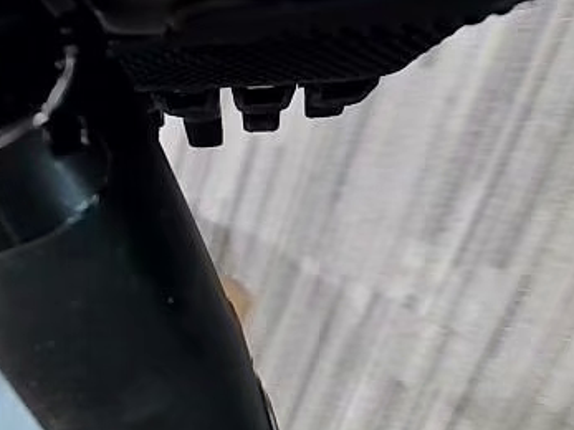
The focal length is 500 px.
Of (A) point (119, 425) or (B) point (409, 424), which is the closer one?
(A) point (119, 425)

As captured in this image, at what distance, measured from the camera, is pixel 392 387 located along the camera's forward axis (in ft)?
2.37

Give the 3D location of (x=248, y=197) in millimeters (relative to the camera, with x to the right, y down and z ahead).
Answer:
(-77, -36, 967)

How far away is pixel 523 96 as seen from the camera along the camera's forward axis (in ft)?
2.16

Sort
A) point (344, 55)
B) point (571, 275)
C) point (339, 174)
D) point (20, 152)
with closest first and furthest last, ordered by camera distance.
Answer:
point (20, 152) → point (344, 55) → point (571, 275) → point (339, 174)

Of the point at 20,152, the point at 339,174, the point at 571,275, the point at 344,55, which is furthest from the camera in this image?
the point at 339,174

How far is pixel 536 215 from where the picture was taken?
63.2 cm

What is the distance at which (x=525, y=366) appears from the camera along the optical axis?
619 millimetres

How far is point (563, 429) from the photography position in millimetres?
586

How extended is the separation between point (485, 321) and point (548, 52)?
323 mm

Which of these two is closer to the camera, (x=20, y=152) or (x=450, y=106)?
(x=20, y=152)

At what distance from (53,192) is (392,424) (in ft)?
2.47

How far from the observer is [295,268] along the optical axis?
34.27 inches

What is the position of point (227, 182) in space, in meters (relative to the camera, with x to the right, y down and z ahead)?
(-0.125, -0.069, 1.018)

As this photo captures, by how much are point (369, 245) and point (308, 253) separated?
4.65 inches

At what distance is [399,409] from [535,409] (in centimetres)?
17.3

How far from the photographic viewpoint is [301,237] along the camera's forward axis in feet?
2.84

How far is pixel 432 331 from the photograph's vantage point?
697 millimetres

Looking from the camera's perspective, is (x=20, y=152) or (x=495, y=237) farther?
(x=495, y=237)

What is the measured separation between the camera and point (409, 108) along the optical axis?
757 mm

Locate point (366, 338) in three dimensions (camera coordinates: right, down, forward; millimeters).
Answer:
(117, 184, 761)

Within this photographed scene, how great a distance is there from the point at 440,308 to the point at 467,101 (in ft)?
0.89

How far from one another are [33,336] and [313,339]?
0.80m
